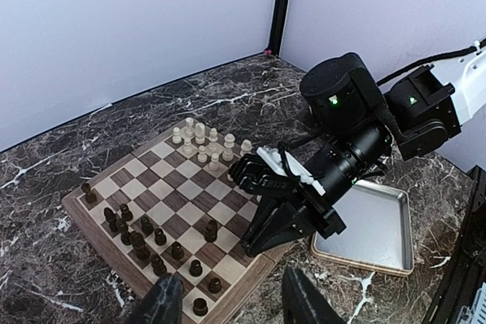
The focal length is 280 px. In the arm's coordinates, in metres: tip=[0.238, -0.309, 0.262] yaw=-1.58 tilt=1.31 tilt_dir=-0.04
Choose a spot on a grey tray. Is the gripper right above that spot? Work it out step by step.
Grey tray: at (374, 243)
Spot straight below the gripper: below the picture
Gap right in the picture ≈ 0.246 m
Gap up in the picture ≈ 0.141 m
Picture right, in the arm's axes = (cos(yaw), sin(yaw)) = (cos(-1.58), sin(-1.58)) = (-0.009, -1.000)
Picture up, in the arm's axes = (-sin(yaw), cos(yaw)) = (1.000, -0.009)
Move = gap right * picture right + gap up * picture up = 0.246 * (-0.009, -1.000) + 0.141 * (1.000, -0.009) = (0.139, -0.247) m
Goal = tip + move = (0.238, -0.309) + (0.139, -0.247) = (0.377, -0.556) m
Distance to move = sqrt(0.139^2 + (-0.247)^2) = 0.283 m
Lined up (within 0.02 m)? 0.283 >= 0.02, so no
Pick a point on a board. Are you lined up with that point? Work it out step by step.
Board: at (163, 183)
Spot straight below the gripper: below the picture
Gap right in the picture ≈ -0.081 m
Gap up in the picture ≈ 0.234 m
Picture right, in the arm's axes = (cos(yaw), sin(yaw)) = (cos(-1.58), sin(-1.58)) = (-0.009, -1.000)
Picture up, in the arm's axes = (-sin(yaw), cos(yaw)) = (1.000, -0.009)
Move = gap right * picture right + gap up * picture up = -0.081 * (-0.009, -1.000) + 0.234 * (1.000, -0.009) = (0.235, 0.079) m
Goal = tip + move = (0.238, -0.309) + (0.235, 0.079) = (0.473, -0.230) m
Distance to move = sqrt(0.235^2 + 0.079^2) = 0.248 m
Lined up (within 0.02 m)? 0.248 >= 0.02, so no
